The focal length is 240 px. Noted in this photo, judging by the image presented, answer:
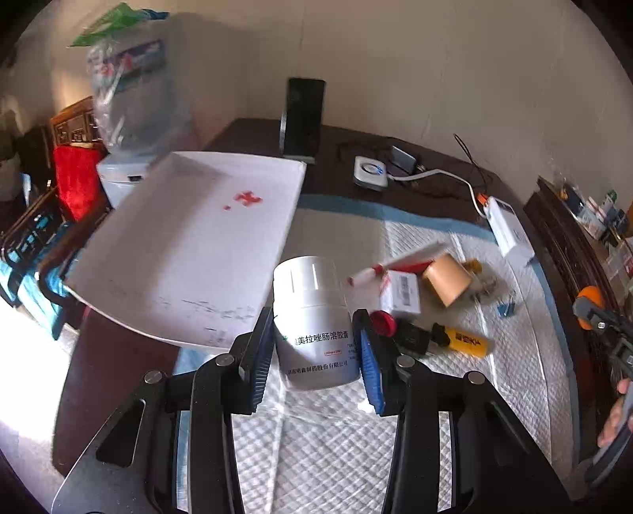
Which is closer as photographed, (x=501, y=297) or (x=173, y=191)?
(x=501, y=297)

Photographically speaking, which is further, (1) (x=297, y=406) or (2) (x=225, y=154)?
(2) (x=225, y=154)

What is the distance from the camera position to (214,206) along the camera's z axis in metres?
0.329

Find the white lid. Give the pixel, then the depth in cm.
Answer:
(190, 245), 28.0 cm

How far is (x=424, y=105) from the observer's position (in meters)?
0.537

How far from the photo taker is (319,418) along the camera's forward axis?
0.581 feet

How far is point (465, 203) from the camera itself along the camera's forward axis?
1.427 ft

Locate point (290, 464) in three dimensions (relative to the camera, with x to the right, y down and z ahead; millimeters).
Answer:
(-19, 169, 147)

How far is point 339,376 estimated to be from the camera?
3.64 inches

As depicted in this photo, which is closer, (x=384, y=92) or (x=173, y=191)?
(x=173, y=191)

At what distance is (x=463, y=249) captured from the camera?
13.21 inches

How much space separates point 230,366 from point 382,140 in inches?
25.81

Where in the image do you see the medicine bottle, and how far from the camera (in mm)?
(315, 324), 98 mm

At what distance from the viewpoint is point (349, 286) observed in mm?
272

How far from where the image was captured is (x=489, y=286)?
287 mm

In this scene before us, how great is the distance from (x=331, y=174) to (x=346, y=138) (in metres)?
0.204

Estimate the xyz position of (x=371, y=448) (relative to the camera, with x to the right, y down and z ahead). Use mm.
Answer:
(50, 165, 160)

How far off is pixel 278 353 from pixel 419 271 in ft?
0.763

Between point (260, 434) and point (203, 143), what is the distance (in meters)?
0.828
